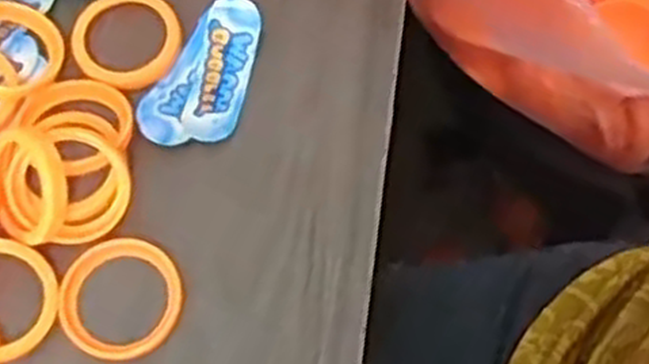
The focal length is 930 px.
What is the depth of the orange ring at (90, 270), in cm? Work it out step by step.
Edges: (60, 299), (184, 299)
True size ~ 3.6 cm
Size in the image = 184 - 60 = 124 px
Depth = focal length * true size / size in the image = 930 * 3.6 / 124 = 27.0 cm
